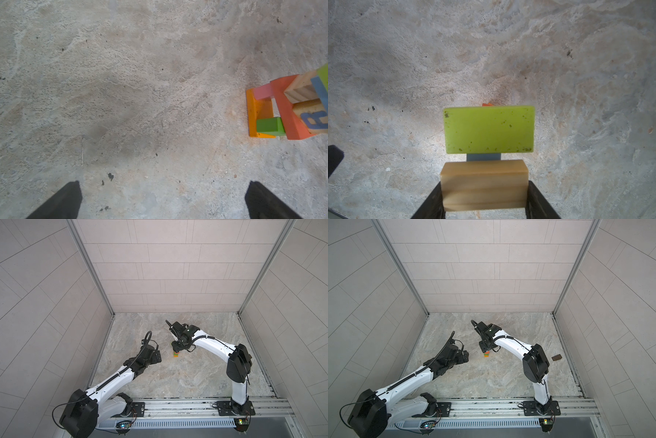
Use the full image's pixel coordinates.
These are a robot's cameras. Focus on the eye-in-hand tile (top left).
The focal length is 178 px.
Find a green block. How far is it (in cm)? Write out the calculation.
Location: (270, 125)
Opposite edges: (257, 128), (283, 126)
Size in the image = √((283 − 257)² + (128 − 126)²) = 26 px
Actual size ≈ 2.8 cm
Distance from the camera = focal length × actual size / size in the image = 178 × 2.8 / 26 = 19.2 cm
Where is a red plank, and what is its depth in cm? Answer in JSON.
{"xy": [286, 109], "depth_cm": 18.1}
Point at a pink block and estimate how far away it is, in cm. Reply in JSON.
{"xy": [262, 91], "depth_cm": 21.3}
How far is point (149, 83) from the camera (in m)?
0.21
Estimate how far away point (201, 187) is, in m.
0.20
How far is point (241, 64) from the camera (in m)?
0.25
